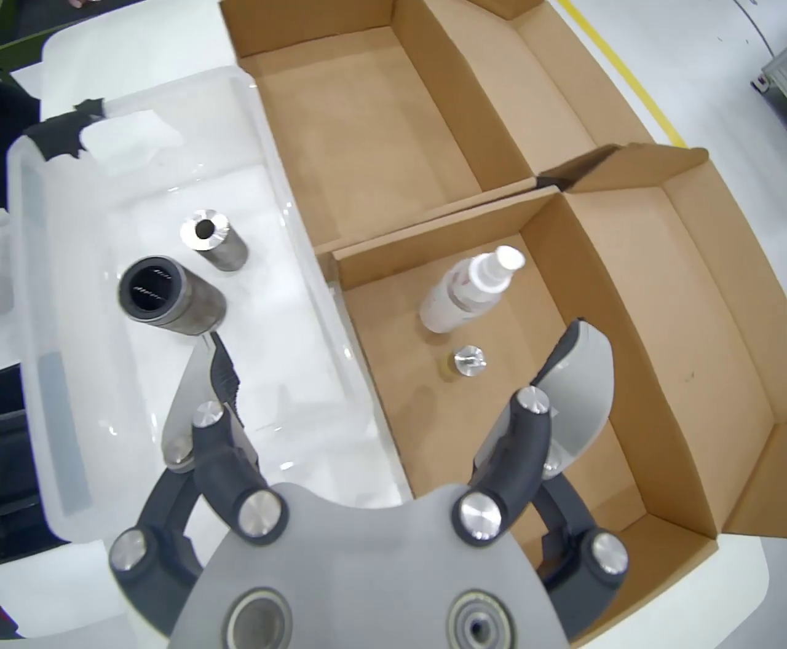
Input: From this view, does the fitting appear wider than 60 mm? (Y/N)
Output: N
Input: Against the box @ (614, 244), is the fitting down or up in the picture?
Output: down
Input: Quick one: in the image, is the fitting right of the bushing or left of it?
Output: right
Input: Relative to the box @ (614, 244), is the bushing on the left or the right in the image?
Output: left
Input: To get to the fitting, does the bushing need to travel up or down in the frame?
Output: down
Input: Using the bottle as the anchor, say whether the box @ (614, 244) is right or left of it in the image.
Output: right
